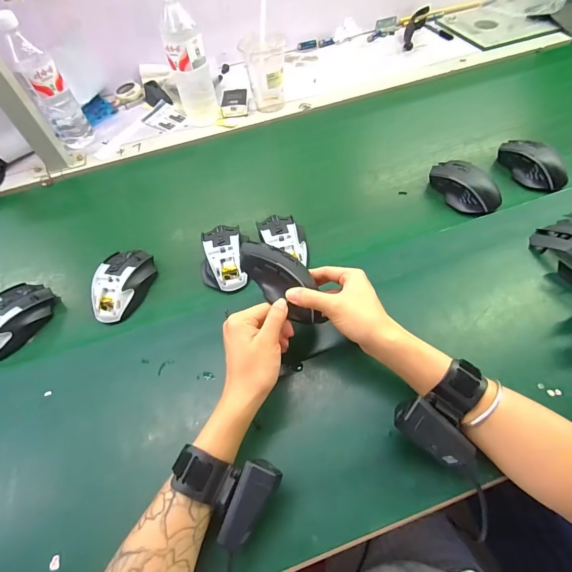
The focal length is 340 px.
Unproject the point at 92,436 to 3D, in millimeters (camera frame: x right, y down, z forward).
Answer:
(-217, 169, 385)

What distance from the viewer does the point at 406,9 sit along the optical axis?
0.90 m

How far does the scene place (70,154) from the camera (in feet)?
2.25

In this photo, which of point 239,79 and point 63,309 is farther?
point 239,79

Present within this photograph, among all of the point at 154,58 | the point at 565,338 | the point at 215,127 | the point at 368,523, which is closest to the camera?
the point at 368,523

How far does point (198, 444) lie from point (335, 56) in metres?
0.93

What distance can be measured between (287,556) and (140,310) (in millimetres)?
335

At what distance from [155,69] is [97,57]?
119mm

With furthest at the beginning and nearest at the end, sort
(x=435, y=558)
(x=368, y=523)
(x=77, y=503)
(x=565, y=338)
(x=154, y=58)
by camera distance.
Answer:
1. (x=154, y=58)
2. (x=435, y=558)
3. (x=565, y=338)
4. (x=77, y=503)
5. (x=368, y=523)

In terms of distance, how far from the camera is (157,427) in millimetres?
389

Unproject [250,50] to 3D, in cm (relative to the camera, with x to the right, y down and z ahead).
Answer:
(-6.7, -44.6, 64.9)

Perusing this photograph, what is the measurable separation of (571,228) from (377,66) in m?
0.59

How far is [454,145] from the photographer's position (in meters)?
0.64

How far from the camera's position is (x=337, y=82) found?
0.79m

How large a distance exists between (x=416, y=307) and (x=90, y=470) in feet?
1.38

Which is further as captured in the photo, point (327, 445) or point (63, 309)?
point (63, 309)

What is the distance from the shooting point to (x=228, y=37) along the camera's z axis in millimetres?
819

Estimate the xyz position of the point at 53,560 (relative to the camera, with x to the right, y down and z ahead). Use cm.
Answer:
(-21.9, 25.8, 32.3)

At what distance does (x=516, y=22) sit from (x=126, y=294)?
3.603 ft

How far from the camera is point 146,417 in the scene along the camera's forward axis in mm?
397

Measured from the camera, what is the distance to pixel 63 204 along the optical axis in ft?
2.23

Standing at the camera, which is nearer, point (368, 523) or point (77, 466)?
point (368, 523)

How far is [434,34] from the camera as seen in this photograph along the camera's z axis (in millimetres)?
845
